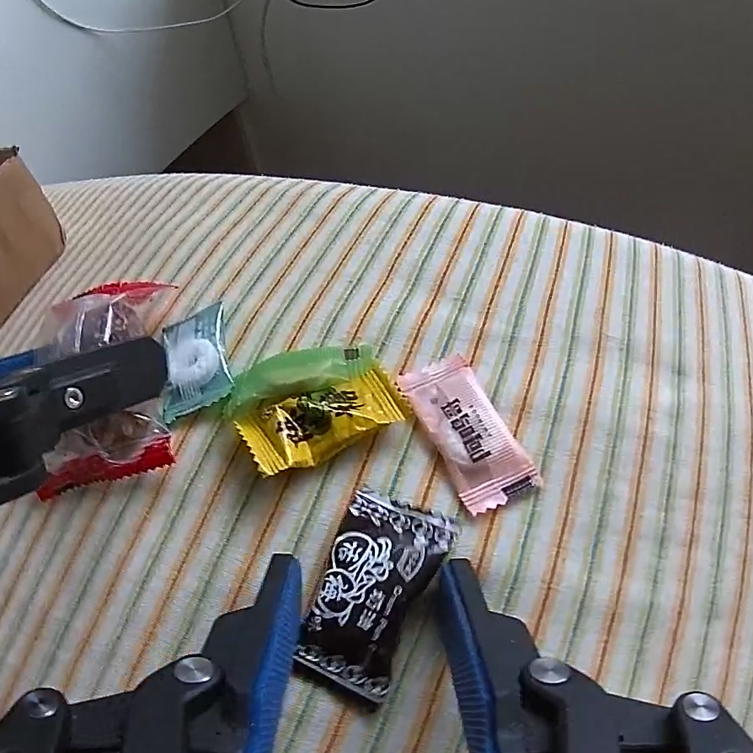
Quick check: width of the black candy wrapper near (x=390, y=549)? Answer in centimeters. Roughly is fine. Roughly 2cm.
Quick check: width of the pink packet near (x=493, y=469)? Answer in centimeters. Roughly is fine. Roughly 2cm.
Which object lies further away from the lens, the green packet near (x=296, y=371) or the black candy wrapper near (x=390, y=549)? The green packet is further away.
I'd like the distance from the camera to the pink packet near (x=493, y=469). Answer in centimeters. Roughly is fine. The pink packet near (x=493, y=469) sits about 14cm away.
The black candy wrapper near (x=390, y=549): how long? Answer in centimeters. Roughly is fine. Roughly 5cm at its longest.
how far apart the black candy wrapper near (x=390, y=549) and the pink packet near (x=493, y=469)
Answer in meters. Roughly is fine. 0.04m
